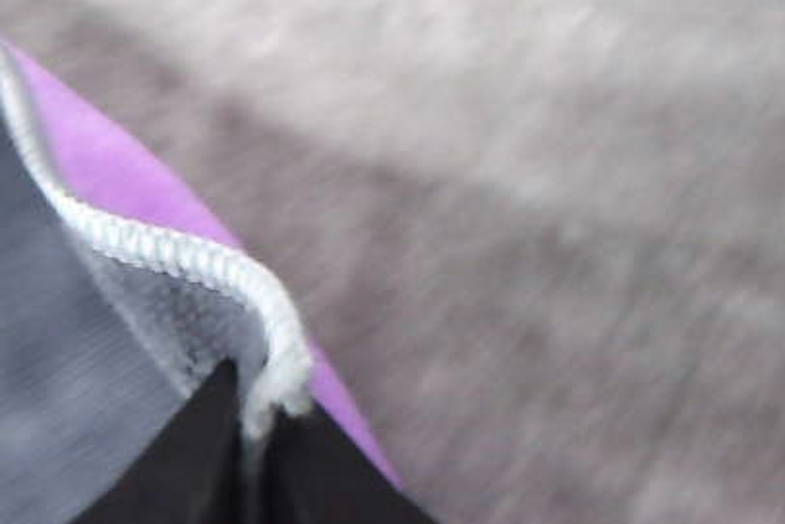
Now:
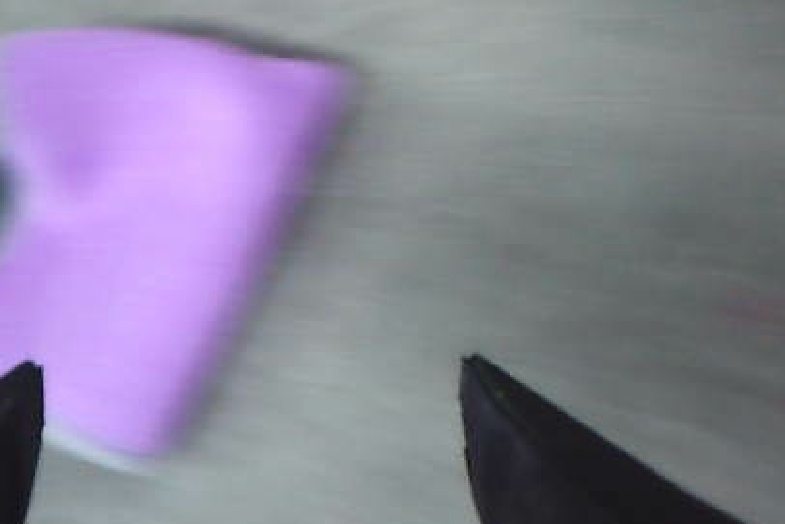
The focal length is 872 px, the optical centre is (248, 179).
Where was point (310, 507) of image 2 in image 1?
out of view
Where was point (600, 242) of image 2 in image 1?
out of view
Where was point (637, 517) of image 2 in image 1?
on the gripper
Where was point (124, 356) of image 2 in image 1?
out of view
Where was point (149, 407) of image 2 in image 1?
out of view
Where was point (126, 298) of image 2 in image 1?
out of view
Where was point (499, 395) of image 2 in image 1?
on the gripper
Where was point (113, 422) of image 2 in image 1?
out of view
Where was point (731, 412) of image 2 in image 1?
out of view
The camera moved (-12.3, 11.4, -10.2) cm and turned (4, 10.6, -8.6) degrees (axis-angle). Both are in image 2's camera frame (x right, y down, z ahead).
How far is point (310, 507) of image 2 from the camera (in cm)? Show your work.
In image 1: out of view, so can't triangulate
Depth by eye ≈ 24.1 cm
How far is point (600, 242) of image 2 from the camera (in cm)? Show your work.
In image 1: out of view, so can't triangulate
Depth by eye ≈ 22.5 cm
